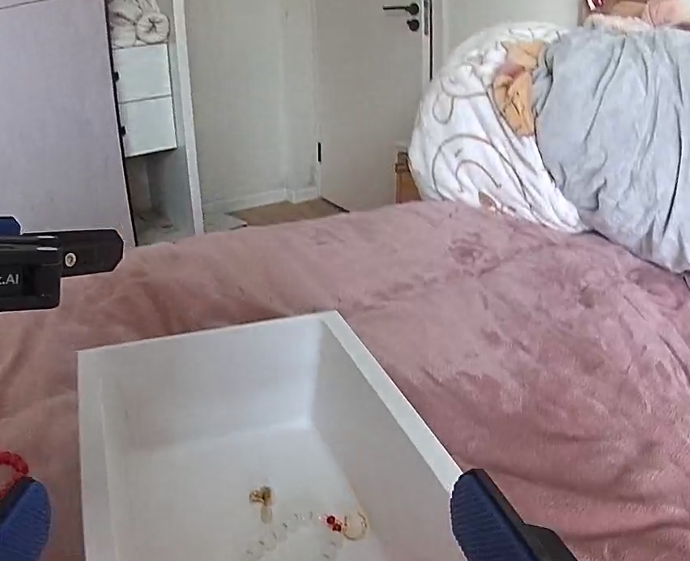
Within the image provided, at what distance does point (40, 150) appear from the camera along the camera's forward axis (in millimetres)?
1353

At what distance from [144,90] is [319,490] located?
63.74 inches

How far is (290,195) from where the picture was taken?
2690mm

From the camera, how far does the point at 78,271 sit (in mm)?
175

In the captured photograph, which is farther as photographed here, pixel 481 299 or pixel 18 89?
pixel 18 89

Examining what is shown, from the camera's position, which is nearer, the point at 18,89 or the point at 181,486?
the point at 181,486

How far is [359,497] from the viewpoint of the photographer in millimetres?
318

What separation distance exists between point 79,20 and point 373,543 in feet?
5.423

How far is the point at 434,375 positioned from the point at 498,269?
0.265m

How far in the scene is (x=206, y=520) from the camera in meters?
0.294

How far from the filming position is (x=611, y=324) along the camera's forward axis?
0.571 meters

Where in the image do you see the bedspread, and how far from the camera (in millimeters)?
(618,427), 411 millimeters

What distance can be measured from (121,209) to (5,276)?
1.650 meters

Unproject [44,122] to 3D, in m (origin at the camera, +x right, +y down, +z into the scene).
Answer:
(-0.932, -0.538, 1.330)

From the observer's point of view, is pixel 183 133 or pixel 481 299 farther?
pixel 183 133

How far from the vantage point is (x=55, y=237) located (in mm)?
163

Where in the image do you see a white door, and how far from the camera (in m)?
(367, 22), 1.979 m

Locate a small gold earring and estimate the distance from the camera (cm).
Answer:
(263, 496), 31.8 cm

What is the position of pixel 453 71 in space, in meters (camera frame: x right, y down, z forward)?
(0.218, -0.397, 0.882)

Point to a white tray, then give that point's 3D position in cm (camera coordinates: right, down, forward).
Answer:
(221, 374), at (-8.6, 6.6, 33.9)

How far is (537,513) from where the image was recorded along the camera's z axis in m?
0.321
